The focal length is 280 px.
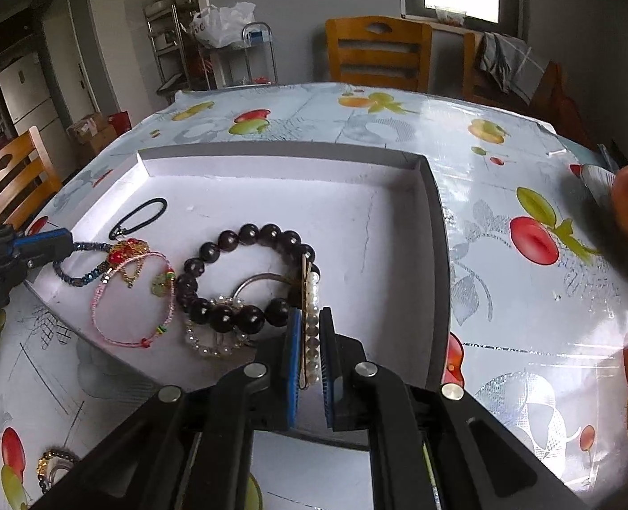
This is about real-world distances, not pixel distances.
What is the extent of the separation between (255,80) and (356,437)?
1.350 m

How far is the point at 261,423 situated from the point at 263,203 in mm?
175

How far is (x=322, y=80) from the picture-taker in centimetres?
107.6

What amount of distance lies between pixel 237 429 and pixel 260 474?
7.1 cm

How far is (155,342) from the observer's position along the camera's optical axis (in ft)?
0.460

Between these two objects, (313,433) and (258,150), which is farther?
(258,150)

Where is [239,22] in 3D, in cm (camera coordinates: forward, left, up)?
(77.9, 29.1, 93.3)

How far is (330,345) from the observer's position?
0.093 metres

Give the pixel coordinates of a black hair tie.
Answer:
(137, 217)

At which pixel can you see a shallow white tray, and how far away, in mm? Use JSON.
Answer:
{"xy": [266, 168], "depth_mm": 230}

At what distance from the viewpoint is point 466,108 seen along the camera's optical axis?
35.4 cm

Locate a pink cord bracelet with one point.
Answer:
(132,302)

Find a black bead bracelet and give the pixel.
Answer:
[244,271]

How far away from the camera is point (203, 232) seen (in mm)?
200

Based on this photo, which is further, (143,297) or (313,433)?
(143,297)

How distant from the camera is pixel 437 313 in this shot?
115mm

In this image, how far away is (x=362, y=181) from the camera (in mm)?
215

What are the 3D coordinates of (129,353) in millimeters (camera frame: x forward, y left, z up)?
(135, 114, -62)

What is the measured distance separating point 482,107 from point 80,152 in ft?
7.696

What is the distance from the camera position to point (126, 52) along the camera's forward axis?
1.376 meters

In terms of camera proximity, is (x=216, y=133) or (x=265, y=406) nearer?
(x=265, y=406)

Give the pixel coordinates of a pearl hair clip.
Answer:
(312, 315)

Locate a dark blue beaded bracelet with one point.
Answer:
[82,273]
